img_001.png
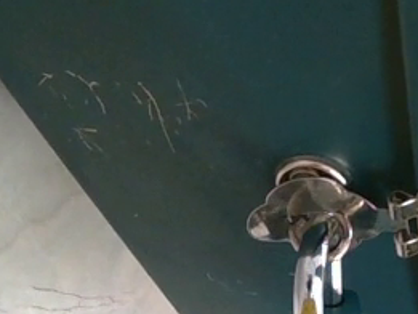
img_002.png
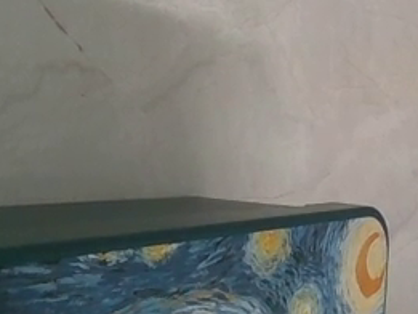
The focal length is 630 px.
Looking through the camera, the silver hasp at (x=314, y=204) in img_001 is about 9.5 cm away.
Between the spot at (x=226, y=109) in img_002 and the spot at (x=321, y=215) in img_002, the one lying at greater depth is the spot at (x=226, y=109) in img_002.
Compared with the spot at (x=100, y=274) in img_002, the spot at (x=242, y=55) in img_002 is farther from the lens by 14.5 cm.
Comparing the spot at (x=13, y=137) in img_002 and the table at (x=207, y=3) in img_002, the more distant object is the table at (x=207, y=3) in img_002.
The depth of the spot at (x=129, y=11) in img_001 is 8.4 cm.
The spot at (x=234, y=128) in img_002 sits 25.8 cm from the camera.
